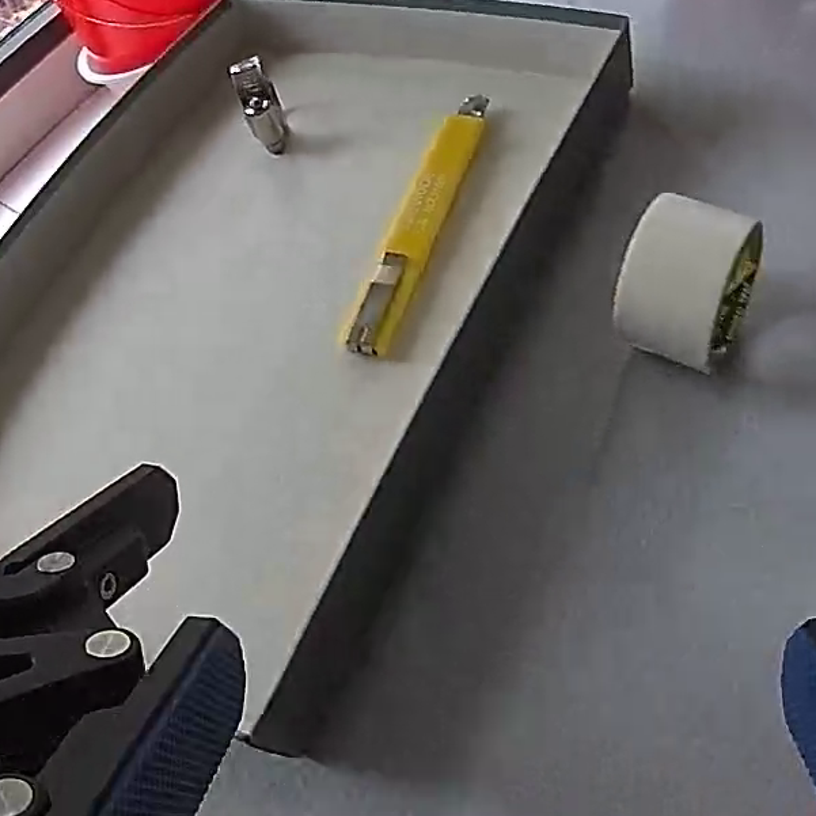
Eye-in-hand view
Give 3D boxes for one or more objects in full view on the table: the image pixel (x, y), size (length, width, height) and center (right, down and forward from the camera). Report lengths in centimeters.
- white tape roll: [689, 270], [4.1, 3.3, 4.7], [8.2, -3.2, 23.6] cm

